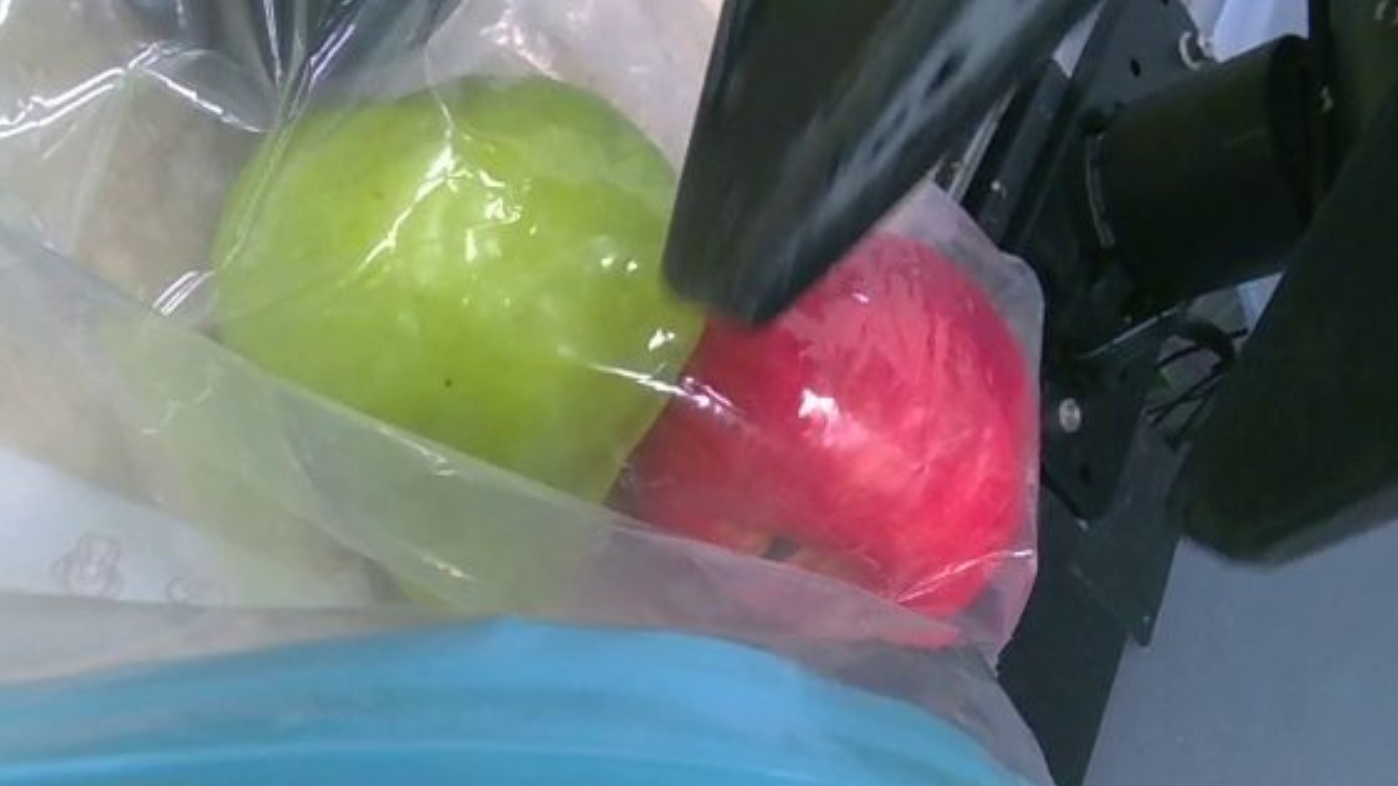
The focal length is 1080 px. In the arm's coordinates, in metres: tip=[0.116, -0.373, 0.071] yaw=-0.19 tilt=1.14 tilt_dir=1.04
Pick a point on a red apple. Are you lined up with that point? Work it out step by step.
Red apple: pixel (839, 443)
Going straight down, the gripper lands at: (458, 705)
Offset right in the picture ≈ 0.037 m
Offset up in the picture ≈ 0.043 m
Picture right, in the arm's axes = (cos(yaw), sin(yaw)) = (cos(-0.19), sin(-0.19)) = (0.982, -0.189)
Picture up, in the arm's axes = (-sin(yaw), cos(yaw)) = (0.189, 0.982)
Move = offset right × picture right + offset up × picture up = 0.037 × (0.982, -0.189) + 0.043 × (0.189, 0.982) = (0.044, 0.035) m
Target = tip + move = (0.116, -0.373) + (0.044, 0.035) = (0.160, -0.338) m
Length of the move = √(0.044² + 0.035²) = 0.056 m
Lined up (within 0.02 m)? 0.056 ≥ 0.02, so no
